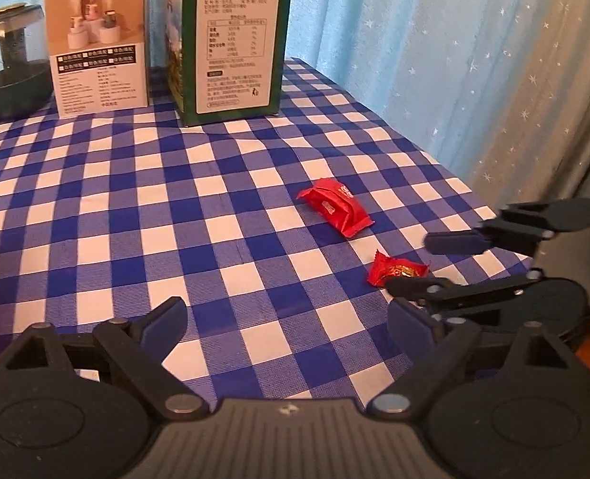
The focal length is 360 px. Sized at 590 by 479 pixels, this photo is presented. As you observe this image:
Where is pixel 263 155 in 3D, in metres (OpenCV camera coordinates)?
(-0.034, -0.089, 0.370)

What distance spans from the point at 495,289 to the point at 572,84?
1.010 meters

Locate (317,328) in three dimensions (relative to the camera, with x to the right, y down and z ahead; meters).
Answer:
(0.016, 0.063, 0.243)

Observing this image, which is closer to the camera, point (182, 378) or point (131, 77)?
point (182, 378)

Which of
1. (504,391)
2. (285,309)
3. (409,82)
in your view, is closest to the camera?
(504,391)

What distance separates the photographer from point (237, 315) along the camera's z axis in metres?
0.241

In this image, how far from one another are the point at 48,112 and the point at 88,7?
17.1 centimetres

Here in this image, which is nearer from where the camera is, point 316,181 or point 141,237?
point 141,237

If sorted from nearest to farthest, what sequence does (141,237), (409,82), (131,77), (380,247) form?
1. (141,237)
2. (380,247)
3. (131,77)
4. (409,82)

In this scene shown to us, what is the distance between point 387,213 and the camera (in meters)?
0.340

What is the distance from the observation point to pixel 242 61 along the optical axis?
37.2cm

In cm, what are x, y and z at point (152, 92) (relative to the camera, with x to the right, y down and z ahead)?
(-20.7, -21.2, 45.7)

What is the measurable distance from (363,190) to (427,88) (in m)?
0.566

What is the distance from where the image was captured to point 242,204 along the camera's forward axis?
0.318 m

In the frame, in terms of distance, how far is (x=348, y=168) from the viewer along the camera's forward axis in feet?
1.237

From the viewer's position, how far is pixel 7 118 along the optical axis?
372mm

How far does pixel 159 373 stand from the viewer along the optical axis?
0.230 ft

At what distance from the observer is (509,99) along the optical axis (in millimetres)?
861

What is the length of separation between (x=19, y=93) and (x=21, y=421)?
517mm

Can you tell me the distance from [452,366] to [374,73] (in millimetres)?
798

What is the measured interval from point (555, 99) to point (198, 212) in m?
1.064

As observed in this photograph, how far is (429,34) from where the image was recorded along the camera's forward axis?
2.170 feet

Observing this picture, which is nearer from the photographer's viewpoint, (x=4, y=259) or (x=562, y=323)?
(x=562, y=323)
